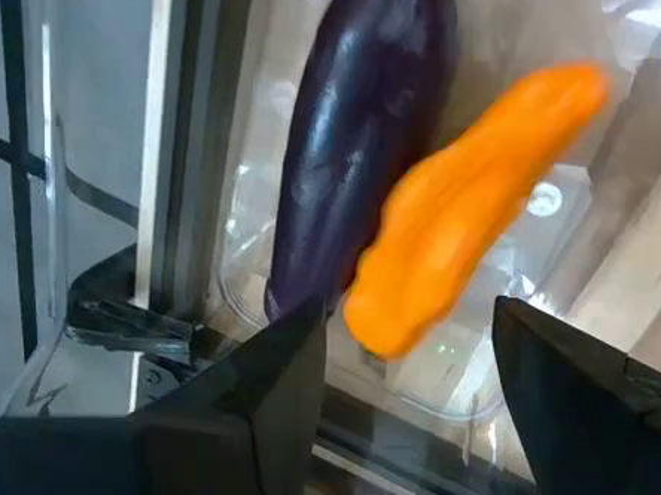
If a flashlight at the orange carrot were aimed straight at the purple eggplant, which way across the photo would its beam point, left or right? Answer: left
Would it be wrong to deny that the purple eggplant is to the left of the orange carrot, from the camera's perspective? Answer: yes
